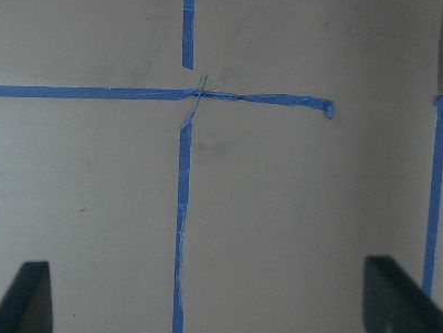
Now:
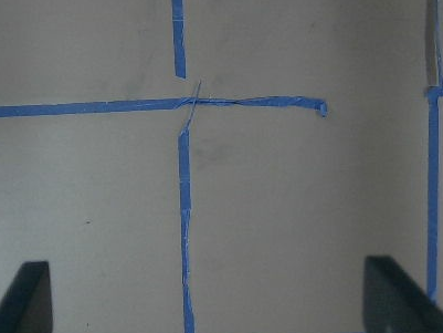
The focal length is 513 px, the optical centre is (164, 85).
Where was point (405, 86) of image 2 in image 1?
[415, 93]
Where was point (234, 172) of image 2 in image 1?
[235, 168]
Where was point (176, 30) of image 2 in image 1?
[186, 19]
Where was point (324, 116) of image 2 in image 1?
[330, 118]
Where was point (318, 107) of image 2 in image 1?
[325, 109]
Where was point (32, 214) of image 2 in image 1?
[25, 198]
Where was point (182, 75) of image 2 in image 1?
[189, 66]
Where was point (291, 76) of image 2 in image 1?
[300, 75]
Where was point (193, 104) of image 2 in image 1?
[199, 97]
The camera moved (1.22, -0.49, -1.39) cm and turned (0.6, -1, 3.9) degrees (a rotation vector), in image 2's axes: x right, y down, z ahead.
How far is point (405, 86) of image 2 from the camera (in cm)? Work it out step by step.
Same point in image 1: (415, 93)
Lens distortion: small
Without the rotation = (415, 93) rotated by (-0.6, 1, -3.9) degrees = (426, 81)
Shift in x = 426 − 405 = 21 px
Pixels from centre = 426 − 164 = 262 px
Depth = (focal length × move right − pixels from centre × move ahead) / shift = (513 × 1.22 − 262 × (-1.39)) / 21 = (625.86 − (-364.18)) / 21 = 990.04 / 21 = 47.1 cm
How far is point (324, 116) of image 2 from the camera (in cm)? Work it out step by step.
Same point in image 1: (330, 118)
Lens distortion: small
Without the rotation = (330, 118) rotated by (-0.6, 1, -3.9) degrees = (342, 112)
Shift in x = 342 − 324 = 18 px
Pixels from centre = 342 − 164 = 178 px
Depth = (focal length × move right − pixels from centre × move ahead) / shift = (513 × 1.22 − 178 × (-1.39)) / 18 = (625.86 − (-247.42)) / 18 = 873.28 / 18 = 48.5 cm
